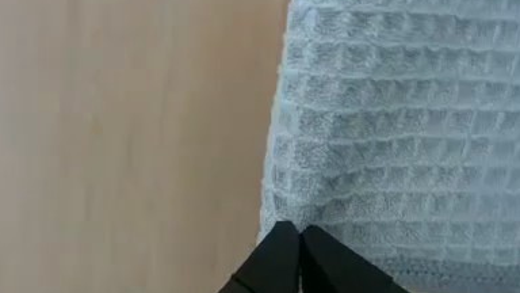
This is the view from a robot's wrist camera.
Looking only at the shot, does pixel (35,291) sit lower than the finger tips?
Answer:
yes
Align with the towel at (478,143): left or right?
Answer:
right
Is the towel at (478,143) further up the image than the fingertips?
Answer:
yes
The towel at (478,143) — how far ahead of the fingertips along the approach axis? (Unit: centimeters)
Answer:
1.0
